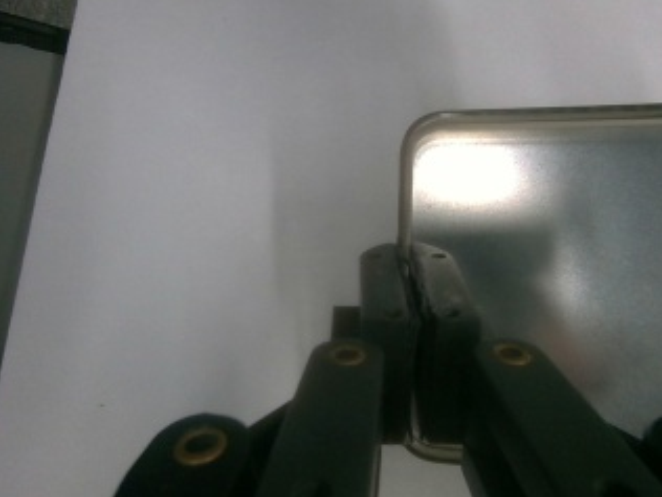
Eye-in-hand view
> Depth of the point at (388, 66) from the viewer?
Close to 18.7 centimeters.
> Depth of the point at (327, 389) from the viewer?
Close to 6.4 centimeters.
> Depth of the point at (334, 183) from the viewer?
Close to 16.1 centimeters.
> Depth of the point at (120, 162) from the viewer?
Close to 14.1 centimeters.
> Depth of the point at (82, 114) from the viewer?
Close to 14.2 centimeters.
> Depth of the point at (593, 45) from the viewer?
Close to 23.9 centimeters.
